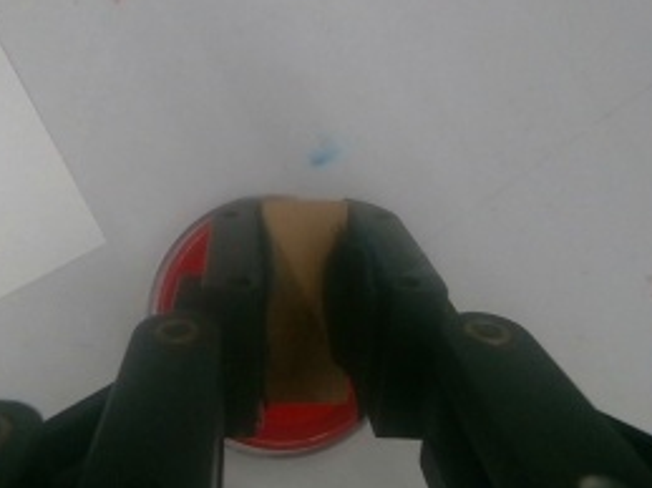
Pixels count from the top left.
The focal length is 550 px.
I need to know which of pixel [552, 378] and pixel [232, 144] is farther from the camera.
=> Pixel [232, 144].
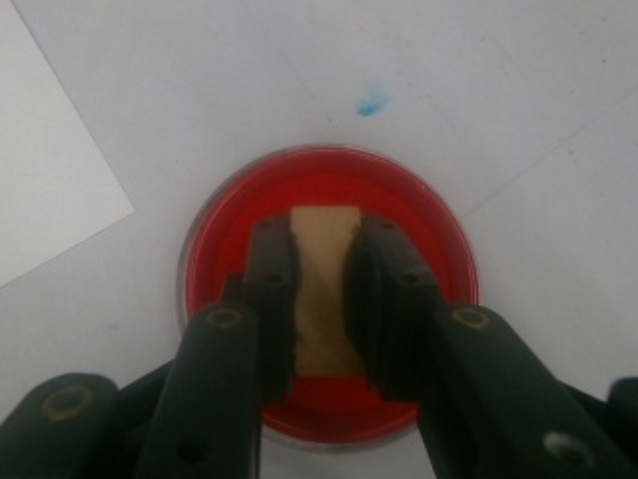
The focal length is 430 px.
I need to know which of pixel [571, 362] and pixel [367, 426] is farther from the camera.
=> Pixel [571, 362].
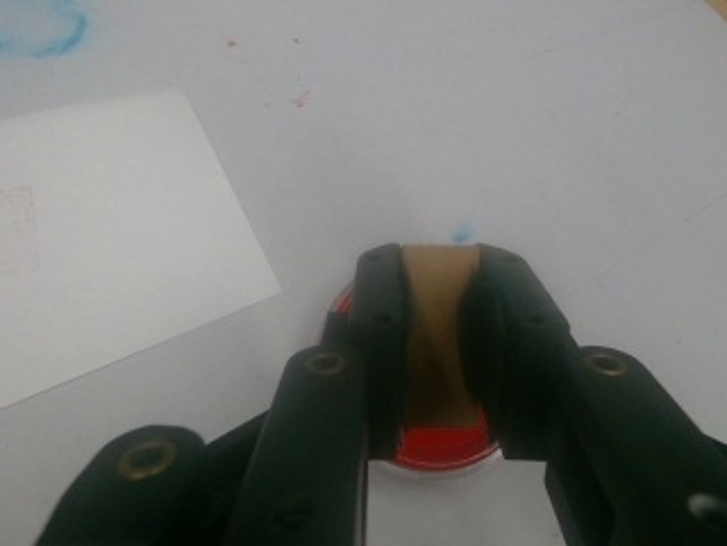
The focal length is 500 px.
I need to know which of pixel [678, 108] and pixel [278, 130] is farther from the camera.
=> Pixel [678, 108].
